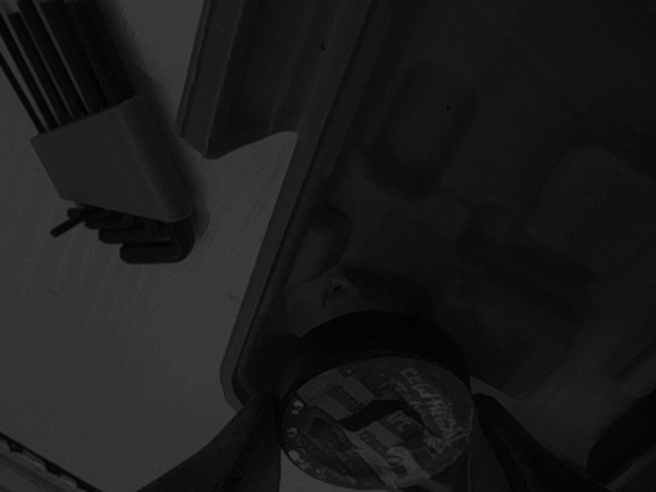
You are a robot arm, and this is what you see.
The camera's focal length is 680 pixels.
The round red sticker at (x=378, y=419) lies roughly 0.016 meters from the fingertips.
